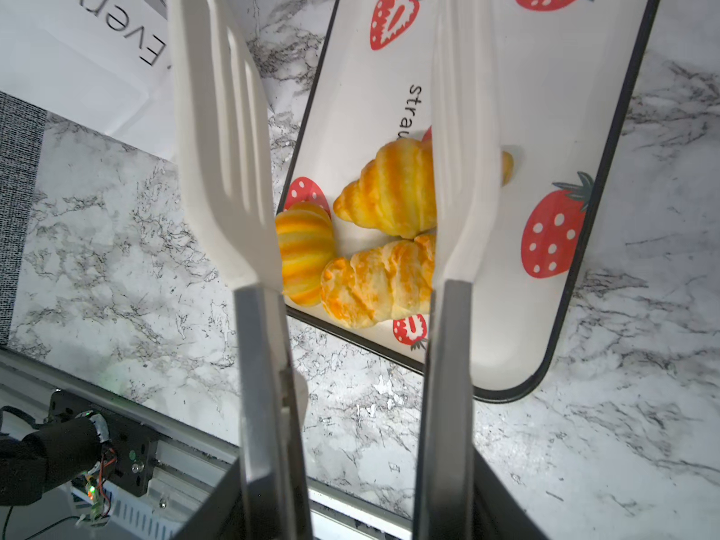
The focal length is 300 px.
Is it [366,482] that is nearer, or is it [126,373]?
[366,482]

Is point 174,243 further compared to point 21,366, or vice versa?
point 21,366

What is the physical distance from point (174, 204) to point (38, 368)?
340 mm

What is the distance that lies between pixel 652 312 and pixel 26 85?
0.468 metres

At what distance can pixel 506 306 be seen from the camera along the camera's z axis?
24.5cm

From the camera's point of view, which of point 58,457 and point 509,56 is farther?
point 58,457

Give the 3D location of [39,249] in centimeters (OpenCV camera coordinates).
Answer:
(-51.0, -3.0, 48.3)

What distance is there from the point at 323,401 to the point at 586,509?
0.220 metres

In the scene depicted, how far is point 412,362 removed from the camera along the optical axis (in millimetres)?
260

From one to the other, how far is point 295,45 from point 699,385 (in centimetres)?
45.4

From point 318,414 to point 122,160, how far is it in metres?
0.423

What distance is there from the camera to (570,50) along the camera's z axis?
0.779ft

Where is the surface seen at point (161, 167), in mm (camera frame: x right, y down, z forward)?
(-263, -127, 398)

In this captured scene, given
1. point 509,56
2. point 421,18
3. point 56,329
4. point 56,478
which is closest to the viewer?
point 509,56

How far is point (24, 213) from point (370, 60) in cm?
66.7

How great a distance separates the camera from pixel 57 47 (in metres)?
0.199

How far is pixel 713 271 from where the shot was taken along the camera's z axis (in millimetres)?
206

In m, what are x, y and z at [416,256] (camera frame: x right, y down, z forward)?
(0.043, -0.010, 0.232)

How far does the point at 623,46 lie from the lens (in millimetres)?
224

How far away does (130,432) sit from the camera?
37.7cm

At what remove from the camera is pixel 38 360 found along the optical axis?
0.470 m

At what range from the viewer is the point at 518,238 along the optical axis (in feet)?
0.805

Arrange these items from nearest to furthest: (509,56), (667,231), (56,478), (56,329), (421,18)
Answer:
(667,231) → (509,56) → (421,18) → (56,478) → (56,329)
